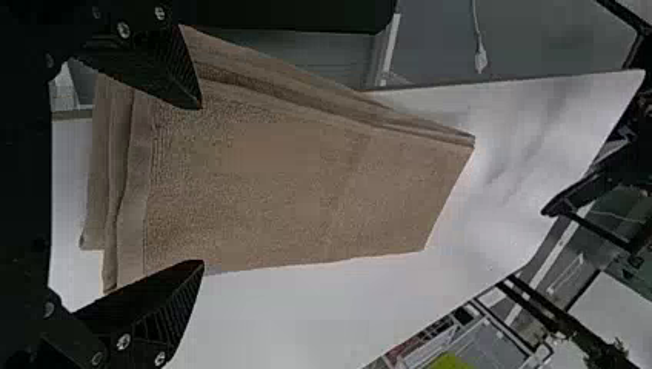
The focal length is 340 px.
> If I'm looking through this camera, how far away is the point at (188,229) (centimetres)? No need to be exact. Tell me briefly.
Seen from the camera, the point at (188,229) lies at a depth of 27 centimetres.
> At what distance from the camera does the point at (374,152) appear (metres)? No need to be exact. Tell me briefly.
In camera coordinates, the point at (374,152) has a depth of 0.35 metres.
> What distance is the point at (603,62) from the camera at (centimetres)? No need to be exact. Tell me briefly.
The point at (603,62) sits 254 centimetres from the camera.
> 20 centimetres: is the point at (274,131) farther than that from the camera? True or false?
True.
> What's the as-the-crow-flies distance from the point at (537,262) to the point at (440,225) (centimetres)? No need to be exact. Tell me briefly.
distance from the point at (537,262) to the point at (440,225) is roughly 565 centimetres
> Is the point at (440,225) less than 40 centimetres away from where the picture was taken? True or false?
False.
